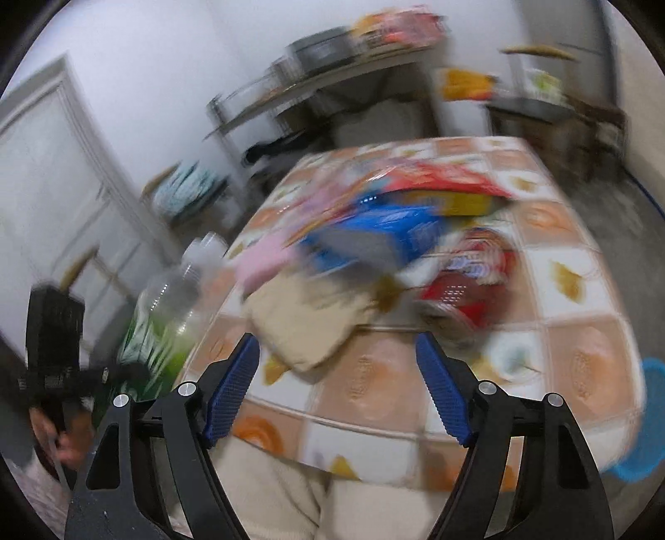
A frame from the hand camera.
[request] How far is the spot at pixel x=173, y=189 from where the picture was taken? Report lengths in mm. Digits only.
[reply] 1380
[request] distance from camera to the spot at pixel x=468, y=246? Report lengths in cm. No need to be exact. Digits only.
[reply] 20
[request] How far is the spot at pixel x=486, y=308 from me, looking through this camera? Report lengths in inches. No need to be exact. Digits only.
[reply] 7
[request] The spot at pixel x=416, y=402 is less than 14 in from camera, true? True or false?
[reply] True
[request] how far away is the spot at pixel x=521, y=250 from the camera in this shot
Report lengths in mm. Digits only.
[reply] 243
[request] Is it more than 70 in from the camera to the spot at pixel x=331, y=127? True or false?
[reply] False
